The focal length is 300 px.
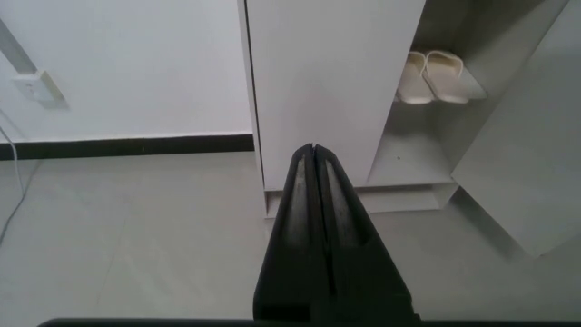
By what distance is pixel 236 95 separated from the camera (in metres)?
0.960

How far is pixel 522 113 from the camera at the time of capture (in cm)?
64.2

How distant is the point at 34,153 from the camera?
1098 mm

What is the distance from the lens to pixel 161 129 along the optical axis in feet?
3.436

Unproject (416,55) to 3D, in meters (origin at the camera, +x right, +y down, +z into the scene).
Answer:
(0.327, -0.280, 0.755)

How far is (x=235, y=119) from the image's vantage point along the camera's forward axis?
1.034m

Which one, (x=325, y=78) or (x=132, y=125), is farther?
(x=132, y=125)

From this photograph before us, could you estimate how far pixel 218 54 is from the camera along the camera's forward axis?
2.795 ft

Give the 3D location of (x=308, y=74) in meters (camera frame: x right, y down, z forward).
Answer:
(0.038, -0.170, 0.560)

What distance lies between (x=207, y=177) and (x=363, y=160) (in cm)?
57.9

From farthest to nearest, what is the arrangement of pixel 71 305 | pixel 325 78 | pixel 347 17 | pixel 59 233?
pixel 59 233
pixel 71 305
pixel 325 78
pixel 347 17

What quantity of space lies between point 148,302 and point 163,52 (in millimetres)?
695

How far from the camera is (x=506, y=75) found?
0.668 metres

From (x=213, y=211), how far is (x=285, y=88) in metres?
0.561

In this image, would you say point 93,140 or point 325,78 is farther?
point 93,140

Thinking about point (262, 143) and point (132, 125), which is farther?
point (132, 125)

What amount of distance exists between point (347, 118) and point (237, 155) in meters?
0.588

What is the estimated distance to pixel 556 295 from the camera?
82.2cm

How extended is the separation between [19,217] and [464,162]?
138.4cm

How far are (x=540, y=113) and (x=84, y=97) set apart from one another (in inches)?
47.95

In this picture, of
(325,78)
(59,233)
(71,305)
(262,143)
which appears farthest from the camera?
(59,233)

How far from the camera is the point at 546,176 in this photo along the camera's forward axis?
657mm

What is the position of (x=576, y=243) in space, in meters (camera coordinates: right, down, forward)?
(0.897, 0.243, 0.910)
